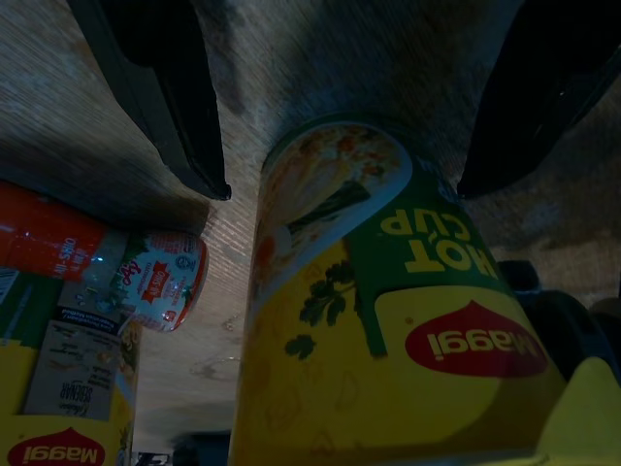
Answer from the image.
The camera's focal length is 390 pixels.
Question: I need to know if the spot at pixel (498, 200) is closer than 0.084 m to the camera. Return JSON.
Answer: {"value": false}

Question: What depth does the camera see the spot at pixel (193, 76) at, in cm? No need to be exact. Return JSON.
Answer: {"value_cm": 8}

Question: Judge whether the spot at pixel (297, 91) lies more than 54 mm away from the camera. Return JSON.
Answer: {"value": true}

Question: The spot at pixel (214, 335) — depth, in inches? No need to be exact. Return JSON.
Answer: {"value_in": 10}

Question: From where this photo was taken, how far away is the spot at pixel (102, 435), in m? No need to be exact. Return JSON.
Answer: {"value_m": 0.14}

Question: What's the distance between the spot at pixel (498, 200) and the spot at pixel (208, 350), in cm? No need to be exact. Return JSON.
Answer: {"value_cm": 21}

